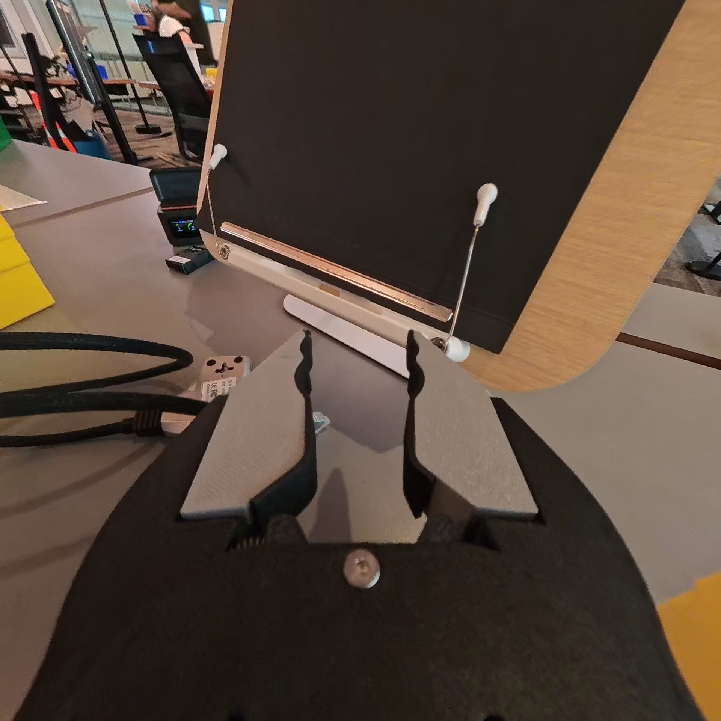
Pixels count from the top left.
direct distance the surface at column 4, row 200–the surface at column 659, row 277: 308.0 cm.
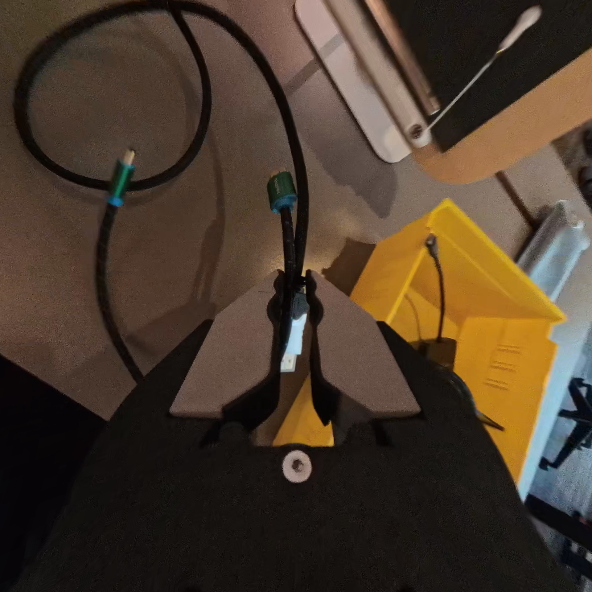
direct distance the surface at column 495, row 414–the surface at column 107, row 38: 54.4 cm.
